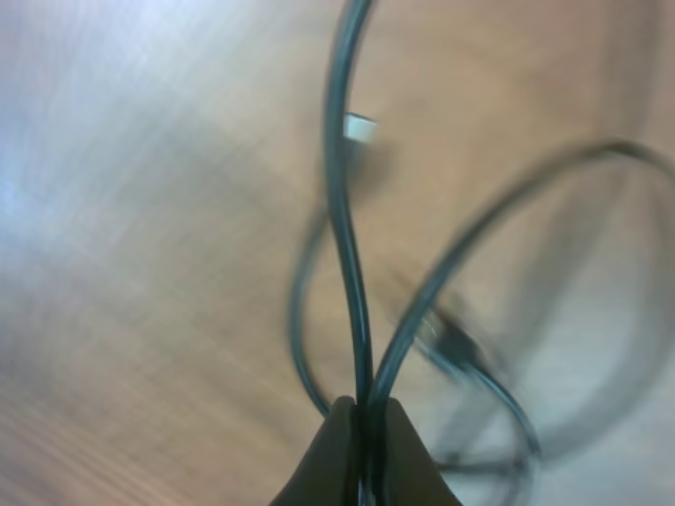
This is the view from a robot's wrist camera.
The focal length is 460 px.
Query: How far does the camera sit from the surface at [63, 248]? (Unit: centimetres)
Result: 15.9 centimetres or so.
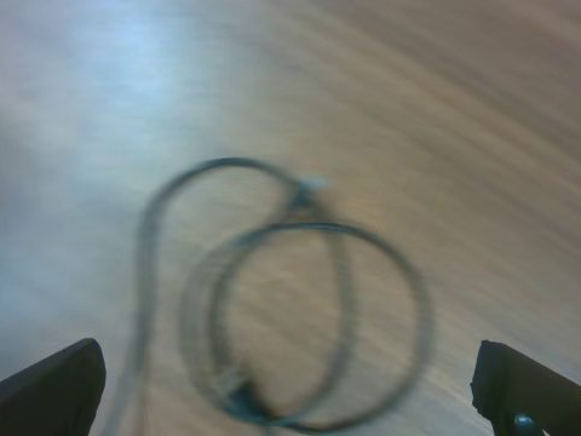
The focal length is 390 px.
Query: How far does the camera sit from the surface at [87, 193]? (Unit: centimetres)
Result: 22.7 centimetres or so.
